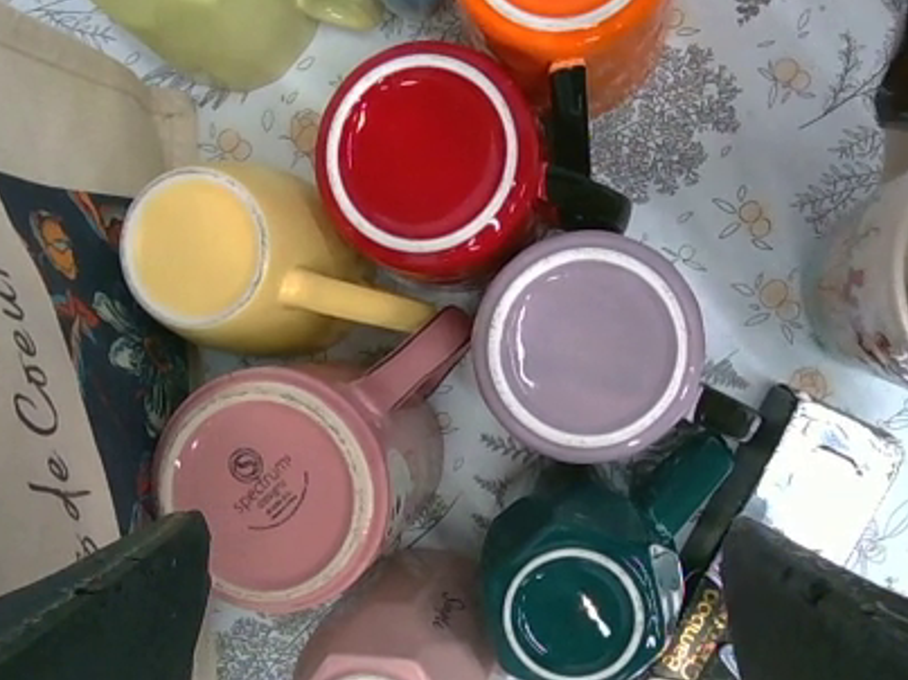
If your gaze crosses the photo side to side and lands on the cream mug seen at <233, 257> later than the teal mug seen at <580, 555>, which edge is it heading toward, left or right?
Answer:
Left
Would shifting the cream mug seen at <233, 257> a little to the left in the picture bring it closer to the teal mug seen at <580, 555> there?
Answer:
No
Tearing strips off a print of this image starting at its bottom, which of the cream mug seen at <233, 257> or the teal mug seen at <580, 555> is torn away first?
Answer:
The teal mug
